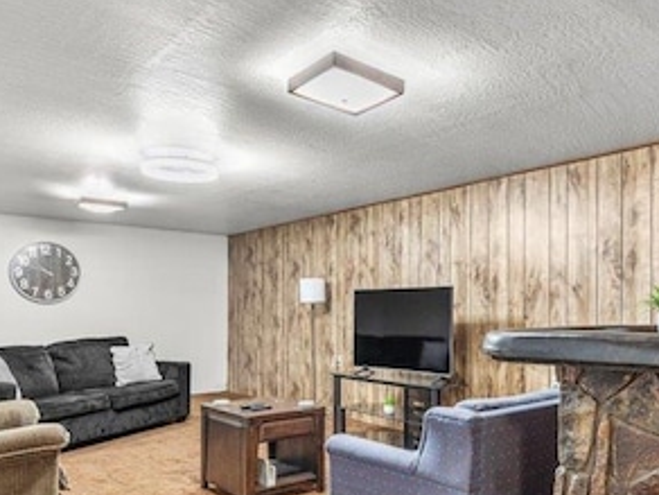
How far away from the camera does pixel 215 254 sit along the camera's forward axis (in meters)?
8.51

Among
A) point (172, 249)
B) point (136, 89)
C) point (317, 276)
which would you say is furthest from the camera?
point (172, 249)

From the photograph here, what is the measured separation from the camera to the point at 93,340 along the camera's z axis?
22.8ft

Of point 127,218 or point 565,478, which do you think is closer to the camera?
point 565,478

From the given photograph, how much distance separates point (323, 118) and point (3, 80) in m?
1.49

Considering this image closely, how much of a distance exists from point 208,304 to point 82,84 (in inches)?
217

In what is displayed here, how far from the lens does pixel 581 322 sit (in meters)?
4.00

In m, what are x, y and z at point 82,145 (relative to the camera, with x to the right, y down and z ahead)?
(-1.52, -0.62, 4.22)

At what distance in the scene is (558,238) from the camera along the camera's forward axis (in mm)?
4238

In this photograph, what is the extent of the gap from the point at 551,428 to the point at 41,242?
6.46 metres

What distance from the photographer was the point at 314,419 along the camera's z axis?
13.0 ft

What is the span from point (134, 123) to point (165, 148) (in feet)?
1.51

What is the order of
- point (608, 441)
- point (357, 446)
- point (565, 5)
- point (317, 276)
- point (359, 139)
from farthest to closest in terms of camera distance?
point (317, 276)
point (359, 139)
point (357, 446)
point (565, 5)
point (608, 441)

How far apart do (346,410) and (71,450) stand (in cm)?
232

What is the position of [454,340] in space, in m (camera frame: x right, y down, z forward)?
(1.08, 0.79, 4.95)

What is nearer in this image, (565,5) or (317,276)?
(565,5)

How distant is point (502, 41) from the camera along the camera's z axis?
242 cm

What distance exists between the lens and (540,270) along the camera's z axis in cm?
435

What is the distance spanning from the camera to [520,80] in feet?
9.21

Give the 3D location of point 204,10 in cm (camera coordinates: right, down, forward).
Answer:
(-41, -82, 231)

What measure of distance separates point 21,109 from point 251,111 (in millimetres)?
1215

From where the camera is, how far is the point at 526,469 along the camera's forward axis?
220cm

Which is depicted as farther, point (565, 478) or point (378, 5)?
point (378, 5)
